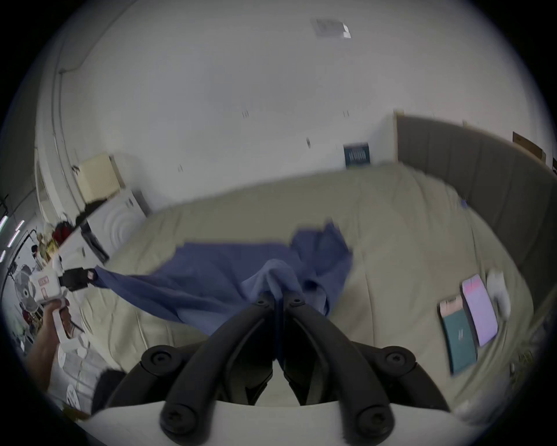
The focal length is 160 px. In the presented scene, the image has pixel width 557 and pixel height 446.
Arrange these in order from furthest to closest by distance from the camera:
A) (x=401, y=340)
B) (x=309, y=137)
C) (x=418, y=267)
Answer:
(x=309, y=137) → (x=418, y=267) → (x=401, y=340)

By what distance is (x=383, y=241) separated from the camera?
0.38 metres

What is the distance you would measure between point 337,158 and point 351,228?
70.9cm

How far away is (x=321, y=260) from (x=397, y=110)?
1.12 m

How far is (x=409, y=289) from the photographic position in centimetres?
26.2

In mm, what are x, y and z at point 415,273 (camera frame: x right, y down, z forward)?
(314, 116, 281)

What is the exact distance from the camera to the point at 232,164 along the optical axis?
107.5 centimetres

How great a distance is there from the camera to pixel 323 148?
3.174ft

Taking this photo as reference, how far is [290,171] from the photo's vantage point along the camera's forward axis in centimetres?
107.4

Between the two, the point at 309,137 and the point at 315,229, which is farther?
the point at 309,137

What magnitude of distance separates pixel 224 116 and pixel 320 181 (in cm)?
74.3

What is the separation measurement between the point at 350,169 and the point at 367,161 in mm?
219

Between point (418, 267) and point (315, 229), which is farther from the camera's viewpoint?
point (315, 229)

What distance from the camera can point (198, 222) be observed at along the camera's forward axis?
2.531ft

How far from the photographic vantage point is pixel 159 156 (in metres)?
1.07

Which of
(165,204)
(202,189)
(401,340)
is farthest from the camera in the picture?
(165,204)

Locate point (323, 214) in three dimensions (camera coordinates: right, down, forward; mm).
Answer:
(158, -30, 560)

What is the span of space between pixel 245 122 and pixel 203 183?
1.850 feet

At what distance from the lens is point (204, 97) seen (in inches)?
32.08

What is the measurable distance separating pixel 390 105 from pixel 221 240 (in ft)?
4.09

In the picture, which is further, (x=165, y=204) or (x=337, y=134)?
(x=165, y=204)

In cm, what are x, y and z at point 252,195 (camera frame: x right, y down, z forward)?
(-14.3, -15.2, 88.8)

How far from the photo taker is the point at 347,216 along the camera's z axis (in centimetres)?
51.2
